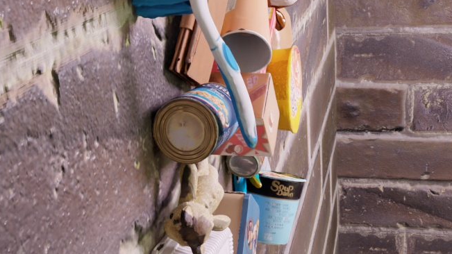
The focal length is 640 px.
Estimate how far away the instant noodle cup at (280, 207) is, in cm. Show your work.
Edge pixels: (275, 171), (275, 244)
Real size ≈ 12.9 cm
Size in the image = 244 - 171 = 73 px
Depth = focal length · real size / size in the image = 640 · 12.9 / 73 = 113.1 cm
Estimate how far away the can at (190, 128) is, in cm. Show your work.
Edge pixels: (156, 144), (234, 107)
Real size ≈ 9.9 cm
Size in the image = √((234 - 156)² + (144 - 107)²) = 86 px
Depth = focal length · real size / size in the image = 640 · 9.9 / 86 = 73.7 cm
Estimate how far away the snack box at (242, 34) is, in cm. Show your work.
Edge pixels: (275, 9), (212, 80)
Real size ≈ 14.1 cm
Size in the image = √((275 - 212)² + (80 - 9)²) = 95 px
Depth = focal length · real size / size in the image = 640 · 14.1 / 95 = 95.0 cm
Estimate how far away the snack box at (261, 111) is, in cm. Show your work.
Edge pixels: (246, 73), (246, 156)
Real size ≈ 11.3 cm
Size in the image = 156 - 73 = 83 px
Depth = focal length · real size / size in the image = 640 · 11.3 / 83 = 87.1 cm
